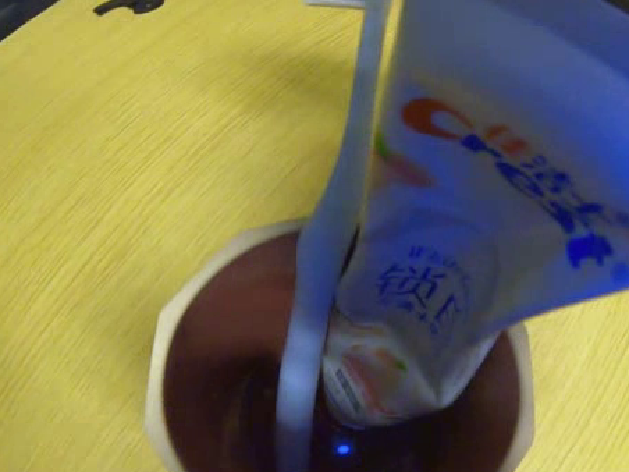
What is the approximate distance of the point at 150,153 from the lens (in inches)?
9.56

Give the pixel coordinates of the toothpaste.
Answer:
(530, 176)

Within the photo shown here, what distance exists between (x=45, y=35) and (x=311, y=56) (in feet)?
0.850

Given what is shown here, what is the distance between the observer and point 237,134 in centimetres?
24.5

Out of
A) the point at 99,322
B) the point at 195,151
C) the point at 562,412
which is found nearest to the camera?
the point at 562,412

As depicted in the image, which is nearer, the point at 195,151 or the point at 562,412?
the point at 562,412

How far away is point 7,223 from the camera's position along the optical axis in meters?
0.229

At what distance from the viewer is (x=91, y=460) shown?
170 millimetres

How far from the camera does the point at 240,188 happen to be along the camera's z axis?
0.752ft

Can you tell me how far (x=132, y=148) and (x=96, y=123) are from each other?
43 mm

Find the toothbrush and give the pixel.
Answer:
[320, 217]

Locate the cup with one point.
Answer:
[210, 327]

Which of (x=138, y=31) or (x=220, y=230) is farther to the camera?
(x=138, y=31)

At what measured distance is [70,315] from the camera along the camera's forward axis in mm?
203

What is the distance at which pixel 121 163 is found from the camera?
241 millimetres

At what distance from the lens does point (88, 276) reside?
21.2 centimetres

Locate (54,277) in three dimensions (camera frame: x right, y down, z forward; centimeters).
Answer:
(-14.1, 2.0, 21.2)

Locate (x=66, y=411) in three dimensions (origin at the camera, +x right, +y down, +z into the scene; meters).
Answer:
(-0.126, 0.093, 0.181)

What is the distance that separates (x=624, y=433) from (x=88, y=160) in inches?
13.65
